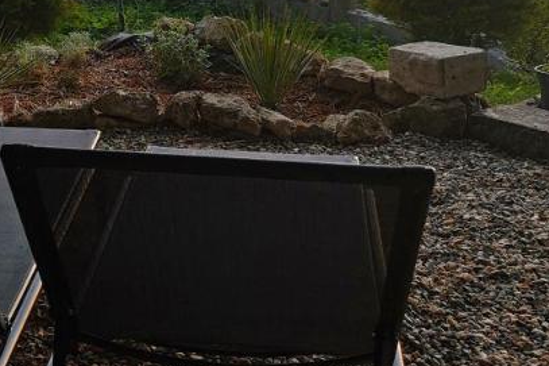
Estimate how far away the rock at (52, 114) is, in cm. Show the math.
Edge pixels: (10, 117), (95, 116)
True span ≈ 37.8 cm
Span in the image = √((95 − 10)² + (117 − 116)²) = 85 px
Focal length ≈ 1090 px
Distance = focal length × true span / span in the image = 1090 × 37.8 / 85 = 484.7 cm
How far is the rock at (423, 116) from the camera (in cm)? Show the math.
Edge pixels: (386, 118), (469, 118)
True span ≈ 36.9 cm
Span in the image = 469 − 386 = 83 px
Distance = focal length × true span / span in the image = 1090 × 36.9 / 83 = 484.6 cm
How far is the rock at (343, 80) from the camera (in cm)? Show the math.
Edge pixels: (317, 77), (375, 77)
True span ≈ 29.0 cm
Span in the image = 375 − 317 = 58 px
Distance = focal length × true span / span in the image = 1090 × 29.0 / 58 = 545.0 cm
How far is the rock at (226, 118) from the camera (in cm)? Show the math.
Edge pixels: (198, 110), (260, 119)
True span ≈ 27.7 cm
Span in the image = √((260 − 198)² + (119 − 110)²) = 63 px
Distance = focal length × true span / span in the image = 1090 × 27.7 / 63 = 479.3 cm
